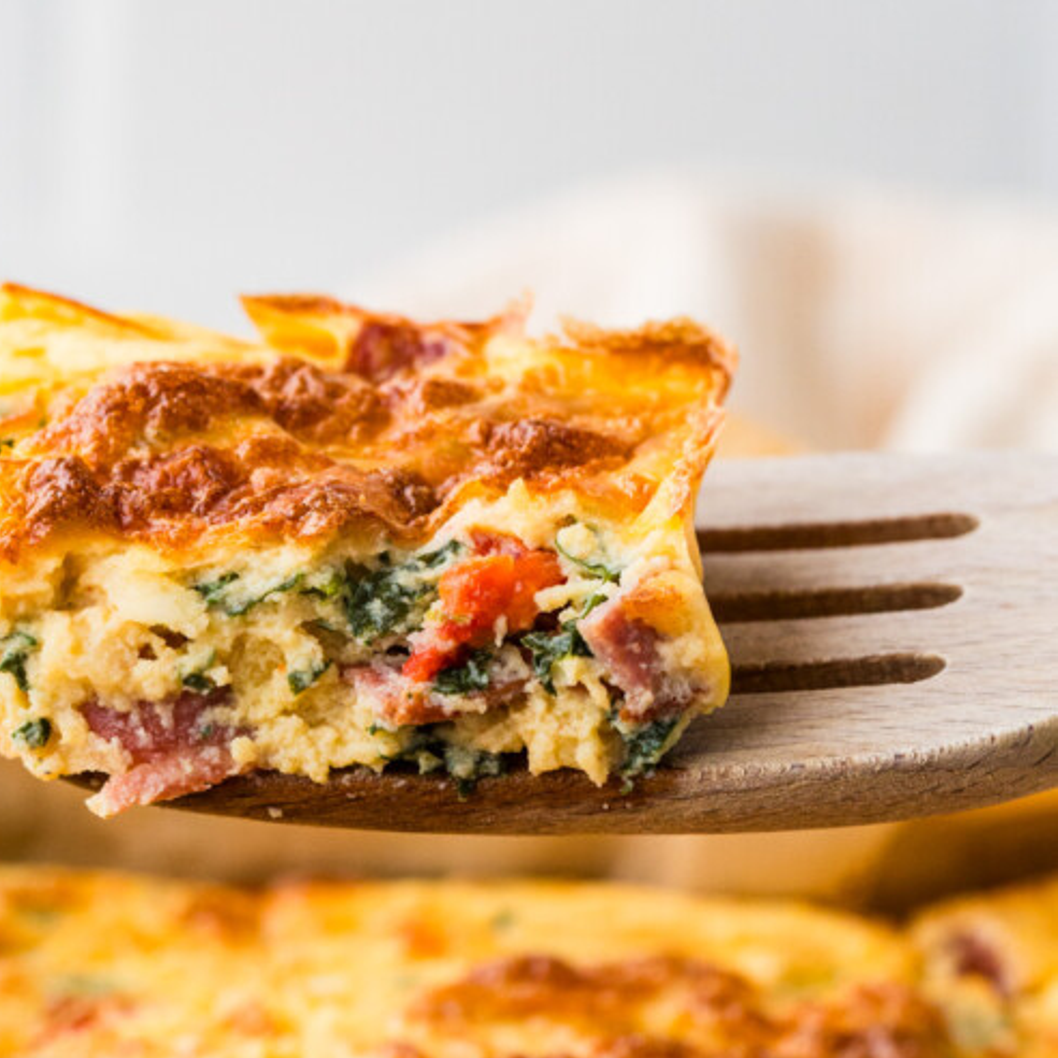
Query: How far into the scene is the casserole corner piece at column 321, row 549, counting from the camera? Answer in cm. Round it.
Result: About 31 cm.
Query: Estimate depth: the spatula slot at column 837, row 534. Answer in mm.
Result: About 362 mm.
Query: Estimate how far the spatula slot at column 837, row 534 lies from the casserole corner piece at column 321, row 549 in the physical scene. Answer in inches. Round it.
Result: About 3 in.
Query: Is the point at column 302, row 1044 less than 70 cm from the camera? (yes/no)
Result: Yes.
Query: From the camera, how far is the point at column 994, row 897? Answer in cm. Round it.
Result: About 45 cm.
